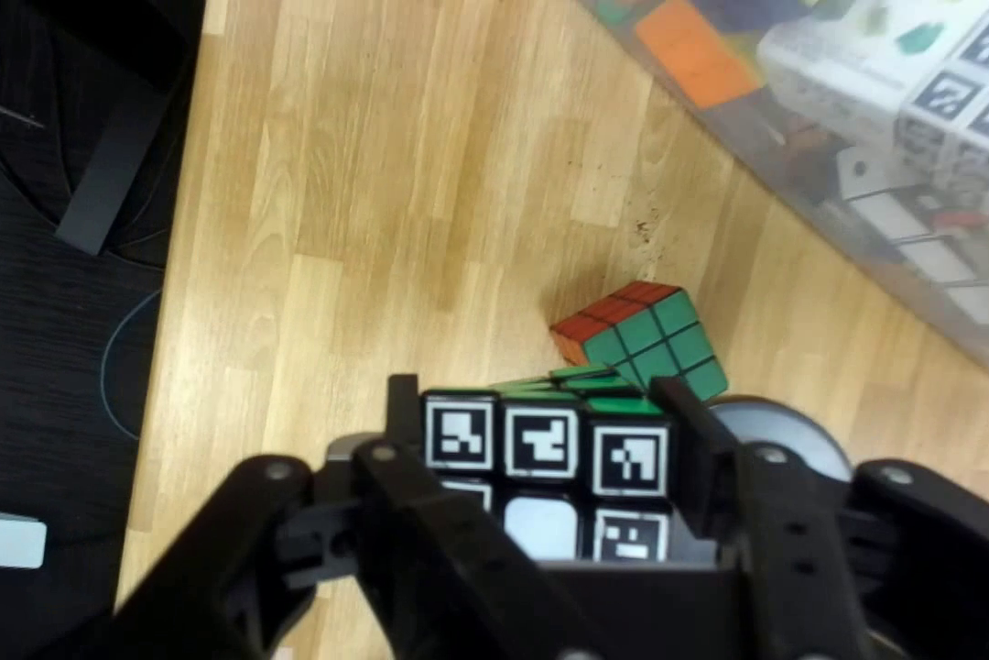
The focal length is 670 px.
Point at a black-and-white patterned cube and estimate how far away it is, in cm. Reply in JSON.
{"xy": [630, 539], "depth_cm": 13.9}
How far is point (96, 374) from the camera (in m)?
1.076
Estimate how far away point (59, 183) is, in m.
1.010
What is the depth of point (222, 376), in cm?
36.1
